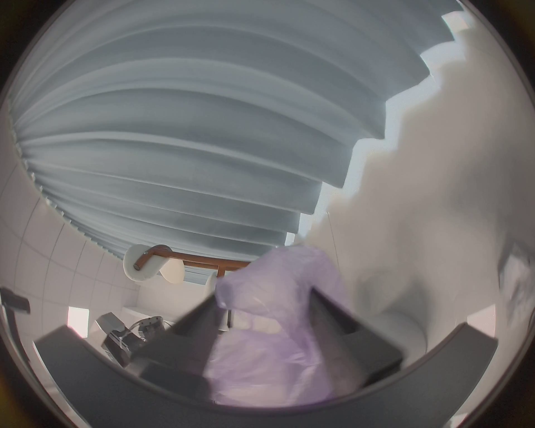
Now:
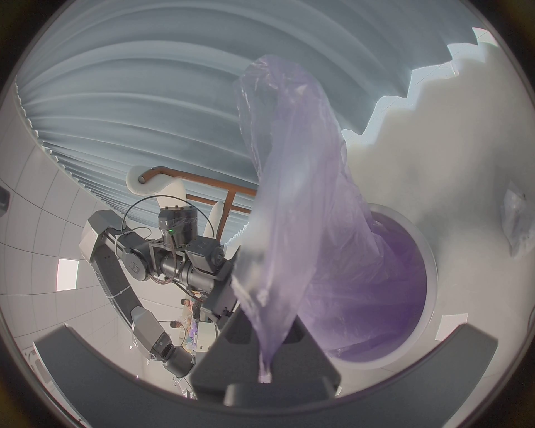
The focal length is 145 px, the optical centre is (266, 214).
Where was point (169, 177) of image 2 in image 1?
[163, 258]
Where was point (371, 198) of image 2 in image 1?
[360, 259]
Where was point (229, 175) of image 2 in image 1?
[222, 237]
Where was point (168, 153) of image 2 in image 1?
[163, 222]
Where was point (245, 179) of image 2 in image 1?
[236, 239]
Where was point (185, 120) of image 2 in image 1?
[171, 196]
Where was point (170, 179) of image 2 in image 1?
[163, 260]
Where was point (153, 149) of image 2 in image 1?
[148, 219]
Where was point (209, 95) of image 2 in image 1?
[185, 176]
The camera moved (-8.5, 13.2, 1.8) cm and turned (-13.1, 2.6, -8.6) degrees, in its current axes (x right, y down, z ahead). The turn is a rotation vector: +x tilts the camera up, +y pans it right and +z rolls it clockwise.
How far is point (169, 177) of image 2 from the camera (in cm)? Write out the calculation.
In image 1: (163, 258)
Lens distortion: too large to triangulate
Depth ≈ 45.5 cm
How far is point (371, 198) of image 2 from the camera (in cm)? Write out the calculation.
In image 1: (360, 259)
Lens distortion: too large to triangulate
Depth ≈ 39.4 cm
